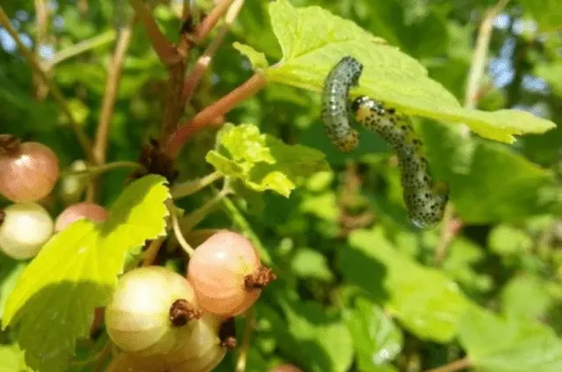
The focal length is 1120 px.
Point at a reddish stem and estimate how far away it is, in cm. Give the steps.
Position in the image: (214, 112)
Edge pixels: (165, 149), (263, 76)
Apparent size = √((263 - 165)² + (149 - 76)²) = 122 px
Physical size ≈ 1.5 cm
Depth = focal length × physical size / apparent size = 1120 × 1.5 / 122 = 13.8 cm
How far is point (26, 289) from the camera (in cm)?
13.3
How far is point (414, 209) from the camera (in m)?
0.163
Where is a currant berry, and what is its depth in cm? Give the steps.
Position in the image: (150, 311)
Edge pixels: (112, 340), (187, 281)
Apparent size = √((187 - 112)² + (340 - 281)²) = 95 px
Physical size ≈ 1.1 cm
Depth = focal length × physical size / apparent size = 1120 × 1.1 / 95 = 13.0 cm
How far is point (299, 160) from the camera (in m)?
0.145
